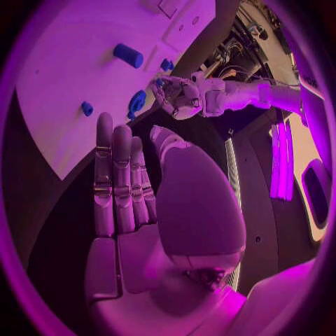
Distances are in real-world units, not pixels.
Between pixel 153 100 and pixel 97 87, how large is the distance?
0.303 meters

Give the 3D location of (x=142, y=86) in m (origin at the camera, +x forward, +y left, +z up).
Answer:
(0.213, 0.062, 0.173)

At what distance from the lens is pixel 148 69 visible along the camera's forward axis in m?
0.169

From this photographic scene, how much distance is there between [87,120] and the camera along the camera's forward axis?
0.414ft

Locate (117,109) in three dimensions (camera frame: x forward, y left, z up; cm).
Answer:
(19.1, 11.5, 11.1)

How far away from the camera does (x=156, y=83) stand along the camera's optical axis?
24.2cm

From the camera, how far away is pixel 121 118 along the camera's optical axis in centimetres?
24.1

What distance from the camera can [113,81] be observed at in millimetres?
121

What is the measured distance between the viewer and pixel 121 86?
0.486ft

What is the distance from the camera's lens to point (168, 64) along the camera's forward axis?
7.16 inches

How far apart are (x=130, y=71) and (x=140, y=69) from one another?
2.9cm

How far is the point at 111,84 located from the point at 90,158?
0.568ft

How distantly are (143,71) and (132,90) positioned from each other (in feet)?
0.146

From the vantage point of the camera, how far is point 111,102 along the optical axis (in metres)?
0.157

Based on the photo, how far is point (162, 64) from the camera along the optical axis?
0.183m

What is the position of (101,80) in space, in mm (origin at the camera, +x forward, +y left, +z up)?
(98, 95, 103)
